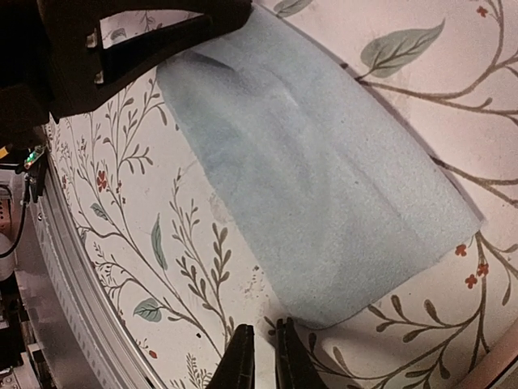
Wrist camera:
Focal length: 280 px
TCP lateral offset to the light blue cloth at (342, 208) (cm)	2.5 to the right
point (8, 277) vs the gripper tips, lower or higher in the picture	higher
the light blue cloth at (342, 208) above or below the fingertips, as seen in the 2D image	above
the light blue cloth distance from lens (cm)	8.4
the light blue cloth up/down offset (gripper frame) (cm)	4.7 up
